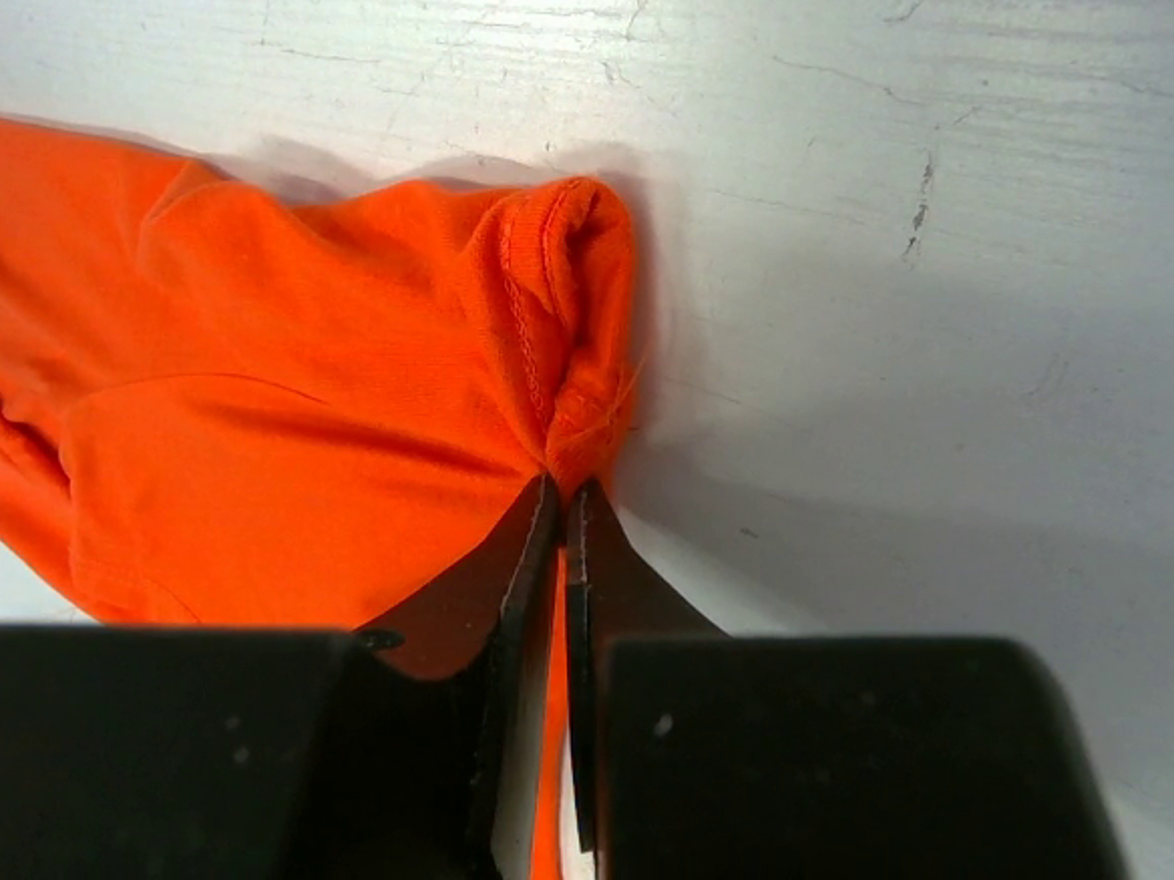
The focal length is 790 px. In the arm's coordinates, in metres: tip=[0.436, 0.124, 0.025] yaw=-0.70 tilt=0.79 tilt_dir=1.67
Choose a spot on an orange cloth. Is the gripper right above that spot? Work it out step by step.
Orange cloth: pixel (244, 408)
Where the gripper would land: (594, 480)
Gap right in the image ≈ -0.113 m
Gap up in the image ≈ -0.009 m (measured parallel to the ground, though from here the point appears above the landing spot)
Image right, in the arm's axes = (cos(yaw), sin(yaw)) = (cos(-0.70), sin(-0.70)) = (0.765, -0.644)
Image up, in the arm's axes = (-sin(yaw), cos(yaw)) = (0.644, 0.765)
Move = gap right * image right + gap up * image up = -0.113 * (0.765, -0.644) + (-0.009) * (0.644, 0.765) = (-0.092, 0.066) m
Target = tip + move = (0.436, 0.124) + (-0.092, 0.066) = (0.344, 0.190) m
Distance to move = sqrt((-0.092)^2 + 0.066^2) = 0.113 m
Lined up (within 0.02 m)? 0.113 >= 0.02, so no
